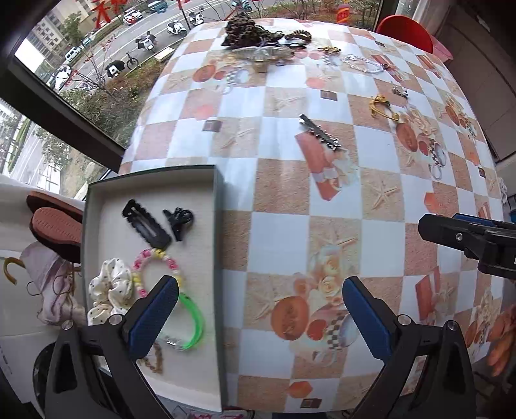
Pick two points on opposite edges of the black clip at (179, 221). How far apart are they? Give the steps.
Actual size ≈ 2.8 cm
Endpoints: (170, 226), (193, 215)
Size in pixels = √((193 − 170)² + (226 − 215)²) = 25 px
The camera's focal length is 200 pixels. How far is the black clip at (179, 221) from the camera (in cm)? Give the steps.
Depth = focal length × actual size ÷ size in pixels = 200 × 2.8 ÷ 25 = 22.4 cm
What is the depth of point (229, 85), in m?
0.26
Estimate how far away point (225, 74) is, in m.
0.27
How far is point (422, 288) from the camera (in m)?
0.18
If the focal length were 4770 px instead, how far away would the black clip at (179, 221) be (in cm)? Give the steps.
Depth = focal length × actual size ÷ size in pixels = 4770 × 2.8 ÷ 25 = 534.2 cm
